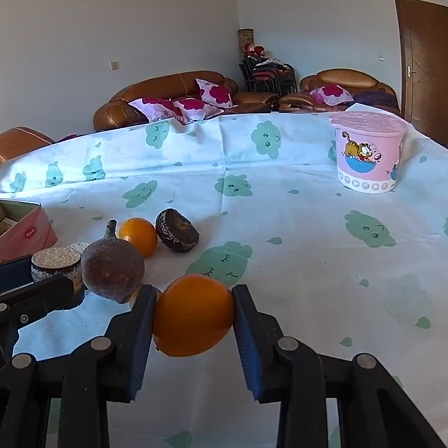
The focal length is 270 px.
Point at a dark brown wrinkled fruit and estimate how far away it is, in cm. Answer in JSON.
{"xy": [111, 263], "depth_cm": 17.3}
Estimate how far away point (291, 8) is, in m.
2.888
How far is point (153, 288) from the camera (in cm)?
11.6
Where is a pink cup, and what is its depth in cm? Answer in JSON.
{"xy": [368, 139], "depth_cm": 23.9}
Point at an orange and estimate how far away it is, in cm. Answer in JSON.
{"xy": [193, 313], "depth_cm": 10.3}
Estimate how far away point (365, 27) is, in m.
2.368
